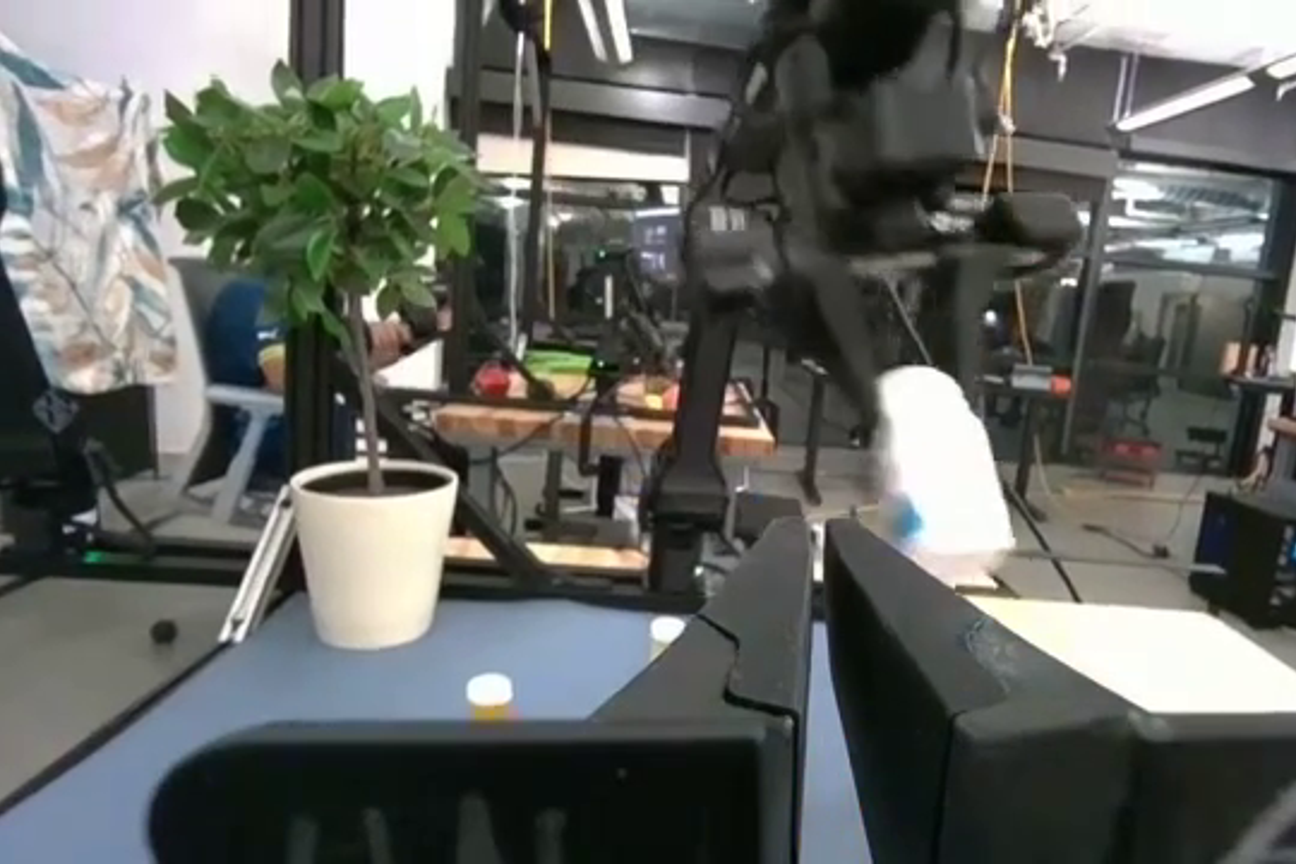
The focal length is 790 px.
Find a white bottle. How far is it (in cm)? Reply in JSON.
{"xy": [942, 493], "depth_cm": 30.9}
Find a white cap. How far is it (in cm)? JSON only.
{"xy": [488, 692], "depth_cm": 50.2}
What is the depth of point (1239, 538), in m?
3.020
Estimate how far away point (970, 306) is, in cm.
35.6
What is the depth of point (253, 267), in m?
0.595
